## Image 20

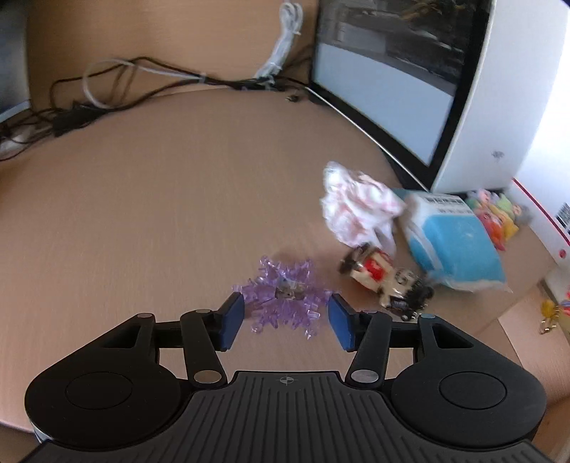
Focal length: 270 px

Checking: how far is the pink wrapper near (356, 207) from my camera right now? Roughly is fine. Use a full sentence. From where the picture was taken, the pink wrapper near (356, 207) is about 18 centimeters away.
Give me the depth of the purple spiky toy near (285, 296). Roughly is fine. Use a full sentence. Relative to the camera, the purple spiky toy near (285, 296) sits at a depth of 16 centimeters.
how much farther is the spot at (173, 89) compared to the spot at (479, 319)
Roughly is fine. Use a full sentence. The difference in camera distance, the spot at (173, 89) minus the spot at (479, 319), is 28 centimeters.
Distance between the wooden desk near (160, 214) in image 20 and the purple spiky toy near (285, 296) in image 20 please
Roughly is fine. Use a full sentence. Measured in 3D, the distance from the wooden desk near (160, 214) in image 20 to the purple spiky toy near (285, 296) in image 20 is 14 centimeters.
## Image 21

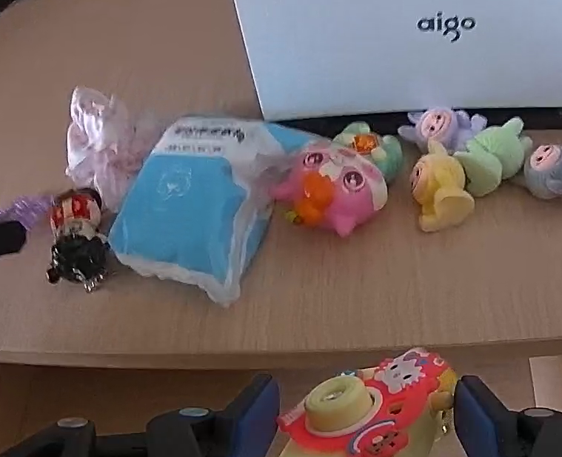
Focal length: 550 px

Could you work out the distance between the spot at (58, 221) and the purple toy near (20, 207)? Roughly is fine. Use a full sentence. A string stretched from the spot at (58, 221) to the purple toy near (20, 207) would measure 6 centimeters.
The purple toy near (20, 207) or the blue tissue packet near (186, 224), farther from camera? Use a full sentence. Comparing the purple toy near (20, 207) with the blue tissue packet near (186, 224), the object at greater depth is the purple toy.
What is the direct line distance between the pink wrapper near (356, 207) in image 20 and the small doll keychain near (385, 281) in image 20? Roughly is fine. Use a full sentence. The straight-line distance between the pink wrapper near (356, 207) in image 20 and the small doll keychain near (385, 281) in image 20 is 6 centimeters.
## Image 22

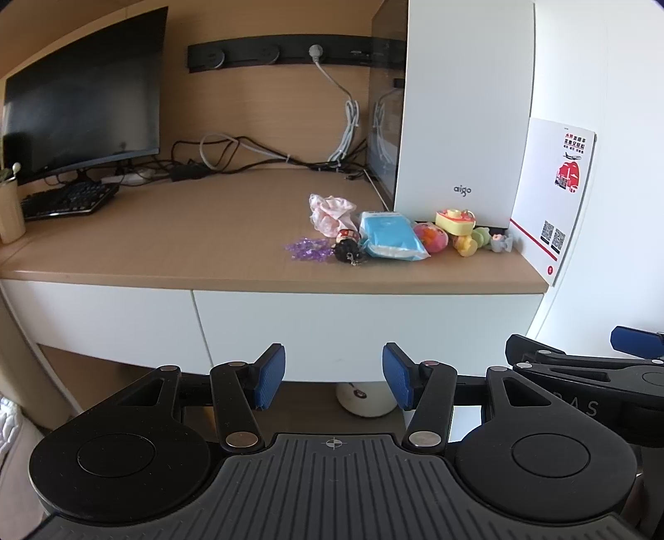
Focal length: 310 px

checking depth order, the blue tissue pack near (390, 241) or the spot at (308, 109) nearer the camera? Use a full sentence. When the blue tissue pack near (390, 241) and the spot at (308, 109) are compared by distance to the camera, the closer is the blue tissue pack near (390, 241).
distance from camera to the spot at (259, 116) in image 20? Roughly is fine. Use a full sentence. The z-distance from the camera to the spot at (259, 116) in image 20 is 38 centimeters.
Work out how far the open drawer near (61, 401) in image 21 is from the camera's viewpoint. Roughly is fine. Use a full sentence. From the lens, the open drawer near (61, 401) in image 21 is about 39 centimeters away.
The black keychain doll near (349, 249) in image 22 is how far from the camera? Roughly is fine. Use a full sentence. Seen from the camera, the black keychain doll near (349, 249) in image 22 lies at a depth of 36 centimeters.
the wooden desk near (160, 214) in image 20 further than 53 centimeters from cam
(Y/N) N
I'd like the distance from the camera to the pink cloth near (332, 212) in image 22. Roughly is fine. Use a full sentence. The distance from the camera to the pink cloth near (332, 212) in image 22 is 41 centimeters.
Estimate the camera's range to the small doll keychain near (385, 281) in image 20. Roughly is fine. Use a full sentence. The camera sees the small doll keychain near (385, 281) in image 20 at a depth of 16 centimeters.
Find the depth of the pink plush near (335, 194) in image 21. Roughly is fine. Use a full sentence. The depth of the pink plush near (335, 194) in image 21 is 26 centimeters.
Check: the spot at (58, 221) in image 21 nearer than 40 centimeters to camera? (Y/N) Y
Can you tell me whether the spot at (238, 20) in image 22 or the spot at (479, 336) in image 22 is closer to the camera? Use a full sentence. For the spot at (238, 20) in image 22 versus the spot at (479, 336) in image 22, closer to the camera is the spot at (479, 336) in image 22.
